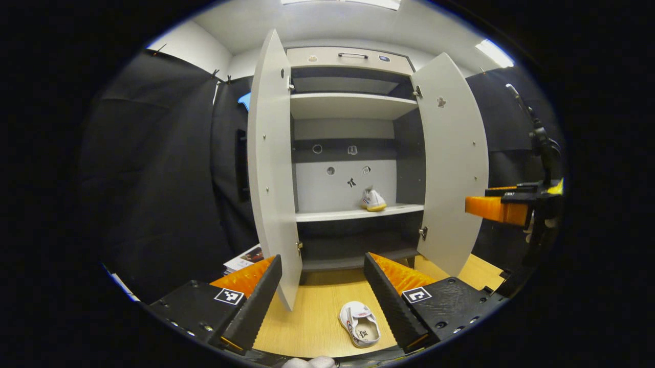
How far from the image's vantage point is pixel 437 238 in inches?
15.60

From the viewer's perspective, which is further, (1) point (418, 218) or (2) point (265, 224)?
(1) point (418, 218)

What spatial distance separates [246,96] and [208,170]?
56.6cm

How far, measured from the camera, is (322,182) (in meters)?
0.698

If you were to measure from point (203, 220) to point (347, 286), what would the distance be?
819 mm

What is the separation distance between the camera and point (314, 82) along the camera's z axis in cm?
51.9

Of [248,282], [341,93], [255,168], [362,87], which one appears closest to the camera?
[248,282]

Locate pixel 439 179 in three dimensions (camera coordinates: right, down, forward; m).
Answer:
(0.325, -0.022, 0.389)

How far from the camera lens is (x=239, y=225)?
867 millimetres

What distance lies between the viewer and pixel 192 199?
654 mm

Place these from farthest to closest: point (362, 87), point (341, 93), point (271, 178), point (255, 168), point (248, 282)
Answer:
point (362, 87) > point (341, 93) > point (271, 178) > point (255, 168) > point (248, 282)

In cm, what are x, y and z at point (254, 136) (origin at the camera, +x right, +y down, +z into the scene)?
(-10.5, -8.3, 21.2)

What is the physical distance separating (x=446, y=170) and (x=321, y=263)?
509 mm

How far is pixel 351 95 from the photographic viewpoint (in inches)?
17.05

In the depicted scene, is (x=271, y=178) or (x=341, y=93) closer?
(x=271, y=178)

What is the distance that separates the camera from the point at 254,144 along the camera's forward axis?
0.702 feet

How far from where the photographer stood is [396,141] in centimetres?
66.4

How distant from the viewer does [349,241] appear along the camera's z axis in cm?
64.9

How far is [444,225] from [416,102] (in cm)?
46.2

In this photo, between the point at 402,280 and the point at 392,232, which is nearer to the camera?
the point at 402,280

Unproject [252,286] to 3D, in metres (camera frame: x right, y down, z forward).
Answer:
(-0.052, 0.079, 0.085)

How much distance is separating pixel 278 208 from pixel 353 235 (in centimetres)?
48.3

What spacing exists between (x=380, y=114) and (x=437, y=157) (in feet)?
1.067
